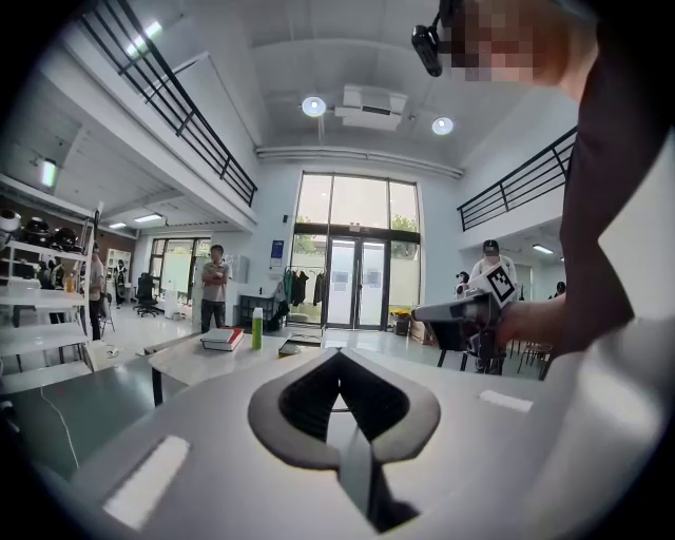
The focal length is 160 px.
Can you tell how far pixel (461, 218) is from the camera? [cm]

389.3

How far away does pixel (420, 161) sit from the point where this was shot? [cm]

366.1

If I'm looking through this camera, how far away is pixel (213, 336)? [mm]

715

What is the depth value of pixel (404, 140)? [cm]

387.5

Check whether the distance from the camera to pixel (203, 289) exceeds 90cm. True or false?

true

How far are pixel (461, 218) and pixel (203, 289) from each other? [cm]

627.9

